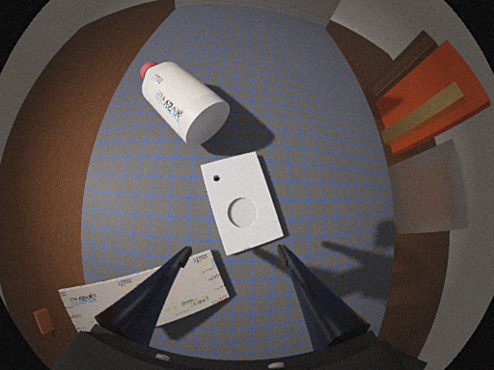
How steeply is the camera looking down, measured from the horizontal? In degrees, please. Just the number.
75
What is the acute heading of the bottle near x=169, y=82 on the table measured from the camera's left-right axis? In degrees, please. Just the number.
45
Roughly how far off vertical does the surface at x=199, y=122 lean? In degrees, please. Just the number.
1
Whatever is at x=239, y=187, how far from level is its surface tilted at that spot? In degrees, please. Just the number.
0
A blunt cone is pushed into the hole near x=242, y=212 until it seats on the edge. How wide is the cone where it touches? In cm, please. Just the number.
3
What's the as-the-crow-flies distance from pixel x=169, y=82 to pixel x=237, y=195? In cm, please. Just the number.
15
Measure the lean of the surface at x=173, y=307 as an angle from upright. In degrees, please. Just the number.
67
